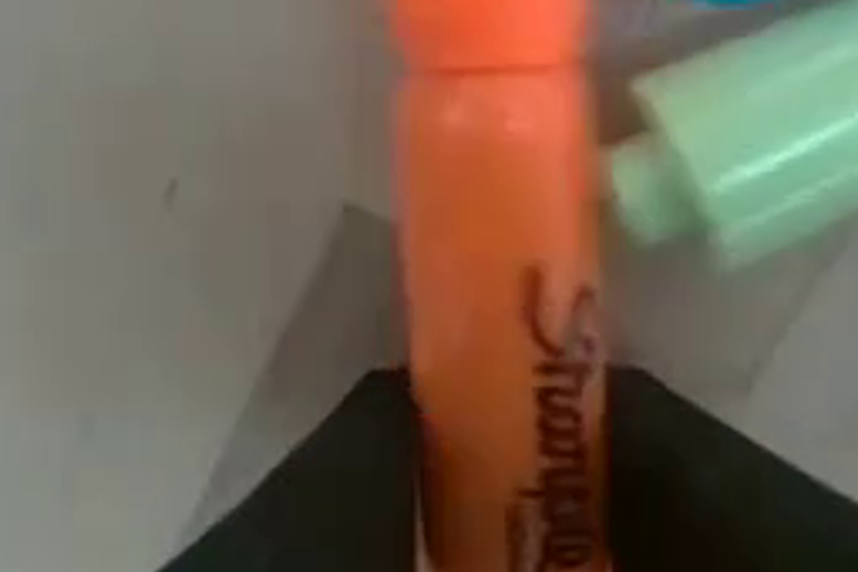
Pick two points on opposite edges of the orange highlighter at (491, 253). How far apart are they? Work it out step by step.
Physical span: about 1.5 cm
Opposite edges: (404, 255), (596, 252)
Span in pixels = sqrt((596 - 404)^2 + (255 - 252)^2) = 192 px
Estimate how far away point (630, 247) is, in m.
0.093
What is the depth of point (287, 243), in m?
0.095
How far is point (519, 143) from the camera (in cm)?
8.2
